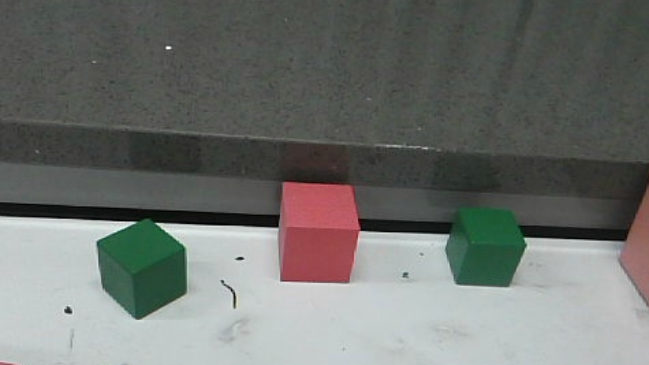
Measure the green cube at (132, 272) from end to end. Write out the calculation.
True size ≈ 7.1 cm
Opposite edges: (104, 286), (184, 247)
Size in the image = √((184 - 104)² + (286 - 247)²) = 89 px
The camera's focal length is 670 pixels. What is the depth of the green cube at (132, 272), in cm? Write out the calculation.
Distance from the camera = focal length × true size / size in the image = 670 × 7.1 / 89 = 53.4 cm
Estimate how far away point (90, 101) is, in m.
0.56
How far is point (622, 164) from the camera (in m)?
0.59
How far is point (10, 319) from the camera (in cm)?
50.4
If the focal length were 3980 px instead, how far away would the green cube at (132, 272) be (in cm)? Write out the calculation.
Distance from the camera = focal length × true size / size in the image = 3980 × 7.1 / 89 = 317.5 cm
